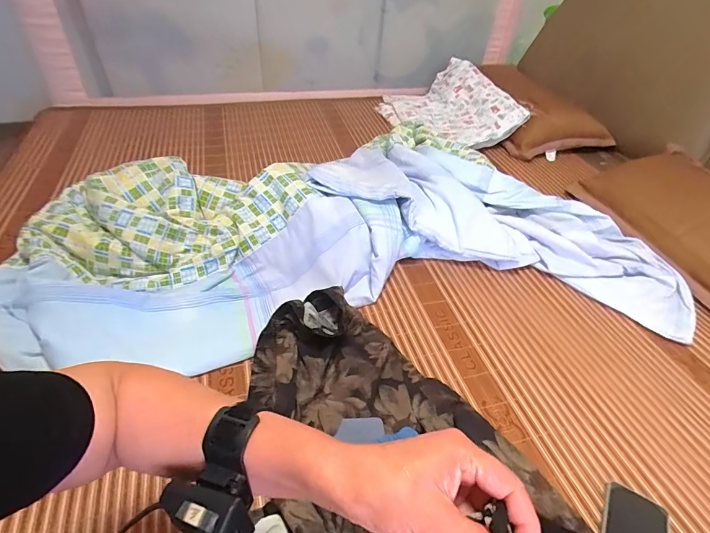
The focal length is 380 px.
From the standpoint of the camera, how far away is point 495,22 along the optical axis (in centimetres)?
161.4

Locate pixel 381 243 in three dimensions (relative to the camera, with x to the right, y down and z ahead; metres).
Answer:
(0.058, -0.050, 0.845)

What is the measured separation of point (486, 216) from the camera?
0.943m

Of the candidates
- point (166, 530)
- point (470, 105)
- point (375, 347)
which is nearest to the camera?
point (166, 530)

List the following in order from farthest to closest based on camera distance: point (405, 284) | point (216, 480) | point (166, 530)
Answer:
point (405, 284), point (166, 530), point (216, 480)

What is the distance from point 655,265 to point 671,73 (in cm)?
102.6

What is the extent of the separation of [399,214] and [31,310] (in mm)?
740

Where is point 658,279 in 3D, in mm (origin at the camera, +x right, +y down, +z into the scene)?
(708, 31, 891)

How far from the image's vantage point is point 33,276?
71.0 centimetres

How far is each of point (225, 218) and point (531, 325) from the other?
724 millimetres

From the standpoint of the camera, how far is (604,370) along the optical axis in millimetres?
720

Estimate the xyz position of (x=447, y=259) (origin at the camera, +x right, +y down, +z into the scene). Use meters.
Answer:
(0.227, -0.016, 0.935)

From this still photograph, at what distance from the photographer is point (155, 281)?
80.0 centimetres

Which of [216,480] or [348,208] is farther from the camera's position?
[348,208]

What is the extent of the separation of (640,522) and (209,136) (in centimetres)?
144.0

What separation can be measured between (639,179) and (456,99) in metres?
0.724

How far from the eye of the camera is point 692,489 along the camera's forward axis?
1.861ft

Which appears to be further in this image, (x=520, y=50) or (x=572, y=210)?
(x=520, y=50)

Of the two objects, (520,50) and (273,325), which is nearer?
(273,325)

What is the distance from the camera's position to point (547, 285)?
898 mm

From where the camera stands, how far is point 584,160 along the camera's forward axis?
136.4cm

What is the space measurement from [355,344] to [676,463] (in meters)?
0.532

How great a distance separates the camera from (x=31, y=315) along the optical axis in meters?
0.678
